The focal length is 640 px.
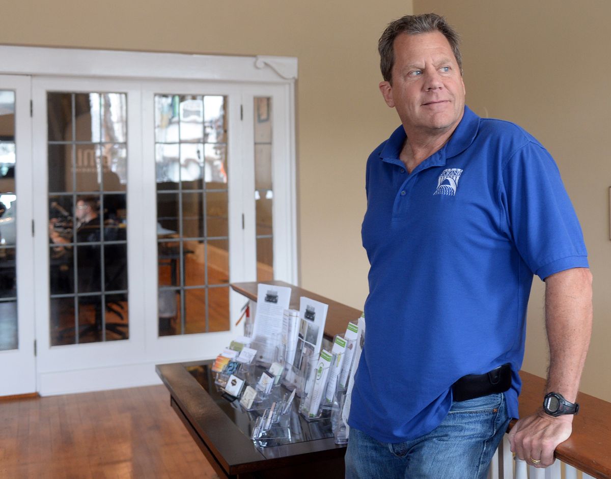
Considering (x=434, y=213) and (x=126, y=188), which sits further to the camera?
(x=126, y=188)

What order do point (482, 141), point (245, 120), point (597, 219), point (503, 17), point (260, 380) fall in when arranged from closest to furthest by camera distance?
point (482, 141), point (260, 380), point (597, 219), point (503, 17), point (245, 120)

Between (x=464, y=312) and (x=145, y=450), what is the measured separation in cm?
295

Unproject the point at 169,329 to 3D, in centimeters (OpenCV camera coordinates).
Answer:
(-108, 71, 510)

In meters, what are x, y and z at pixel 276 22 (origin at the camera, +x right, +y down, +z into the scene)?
(-0.23, -1.74, 5.13)

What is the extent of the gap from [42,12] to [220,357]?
133 inches

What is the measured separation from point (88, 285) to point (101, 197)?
681mm

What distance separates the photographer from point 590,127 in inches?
142

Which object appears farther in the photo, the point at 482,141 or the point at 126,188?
the point at 126,188

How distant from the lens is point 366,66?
536cm

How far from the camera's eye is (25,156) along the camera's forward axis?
4.69 m

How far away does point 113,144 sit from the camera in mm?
4914

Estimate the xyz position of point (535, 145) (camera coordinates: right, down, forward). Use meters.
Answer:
(0.44, -0.18, 1.23)

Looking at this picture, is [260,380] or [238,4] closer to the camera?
[260,380]

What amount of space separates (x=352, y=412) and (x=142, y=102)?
399cm

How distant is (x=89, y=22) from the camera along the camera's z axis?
4727 millimetres

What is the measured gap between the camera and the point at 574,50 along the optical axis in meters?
3.71

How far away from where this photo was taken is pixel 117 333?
498 centimetres

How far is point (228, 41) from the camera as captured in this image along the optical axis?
5.02m

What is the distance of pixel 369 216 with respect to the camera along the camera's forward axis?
5.08 ft

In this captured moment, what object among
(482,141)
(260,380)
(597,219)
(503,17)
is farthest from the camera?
(503,17)

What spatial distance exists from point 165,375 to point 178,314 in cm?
256

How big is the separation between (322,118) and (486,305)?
4.16 m
